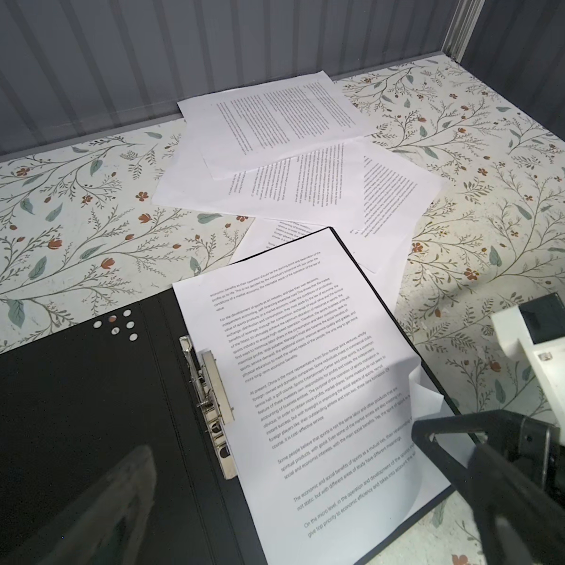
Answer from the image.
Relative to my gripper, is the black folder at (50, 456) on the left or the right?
left
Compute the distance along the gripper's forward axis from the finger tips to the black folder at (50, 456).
~5.0 inches
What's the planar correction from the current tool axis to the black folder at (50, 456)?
left: 8.9 inches, down: 6.4 inches
